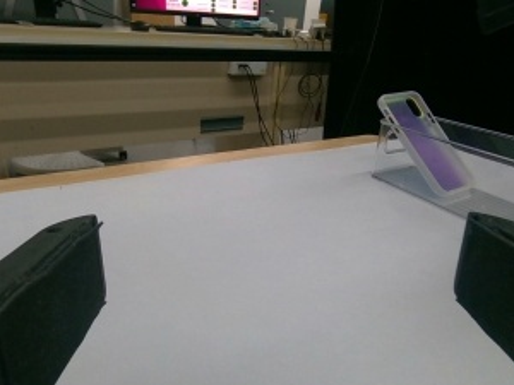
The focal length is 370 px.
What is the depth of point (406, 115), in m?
0.461
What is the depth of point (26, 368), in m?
0.063
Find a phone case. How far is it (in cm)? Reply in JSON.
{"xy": [401, 106], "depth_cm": 46.7}
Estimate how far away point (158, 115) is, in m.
1.482
